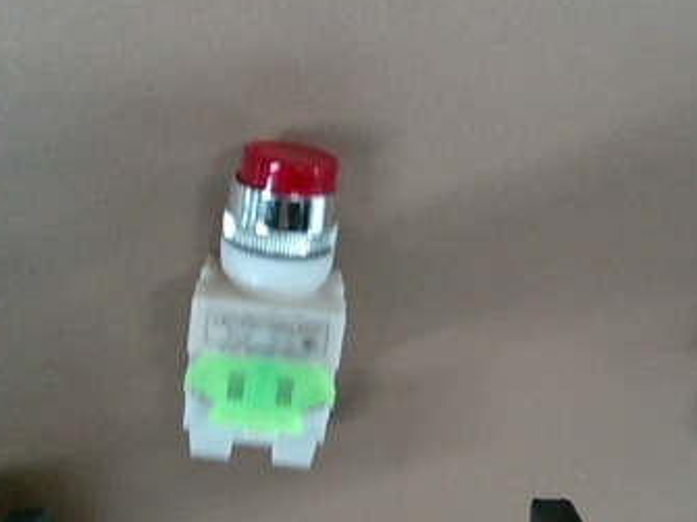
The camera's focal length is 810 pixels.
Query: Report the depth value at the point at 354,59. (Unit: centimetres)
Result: 19.6 cm
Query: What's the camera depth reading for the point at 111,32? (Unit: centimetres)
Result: 19.0 cm
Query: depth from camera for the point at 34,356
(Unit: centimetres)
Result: 22.0 cm
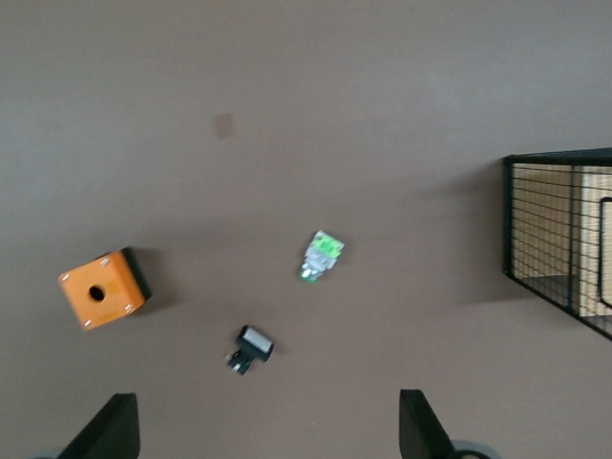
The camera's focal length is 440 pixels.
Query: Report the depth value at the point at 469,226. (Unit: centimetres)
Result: 58.2 cm
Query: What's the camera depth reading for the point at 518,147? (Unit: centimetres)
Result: 56.4 cm
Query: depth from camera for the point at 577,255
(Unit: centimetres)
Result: 43.7 cm
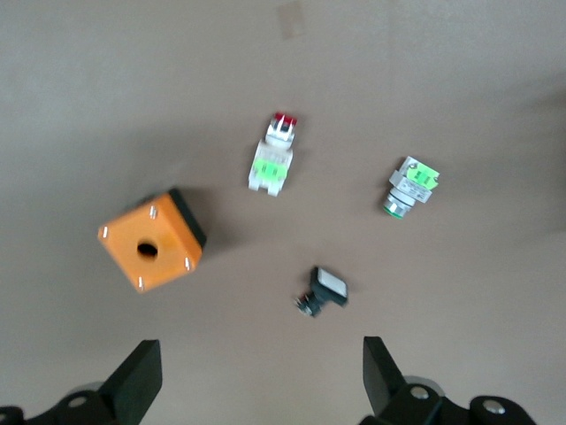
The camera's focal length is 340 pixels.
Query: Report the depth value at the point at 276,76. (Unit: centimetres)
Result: 34.2 cm
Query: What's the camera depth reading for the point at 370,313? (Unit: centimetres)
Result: 45.5 cm
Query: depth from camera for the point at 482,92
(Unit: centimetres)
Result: 35.0 cm
